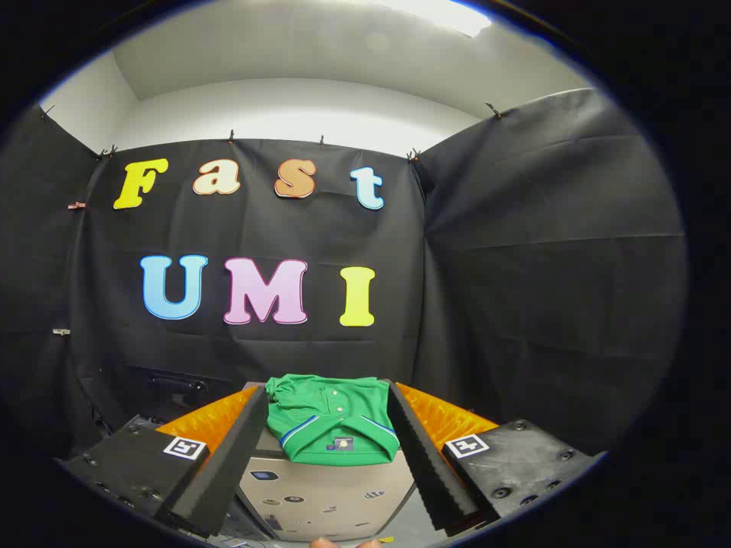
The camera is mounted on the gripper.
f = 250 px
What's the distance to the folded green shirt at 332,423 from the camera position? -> 12.9 inches.
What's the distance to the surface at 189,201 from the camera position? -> 36.6 inches.
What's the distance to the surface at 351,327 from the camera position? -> 43.9 inches.
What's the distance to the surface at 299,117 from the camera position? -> 49.1 inches.
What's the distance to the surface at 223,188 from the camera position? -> 39.5 inches.
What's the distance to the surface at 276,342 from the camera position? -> 38.6 inches.
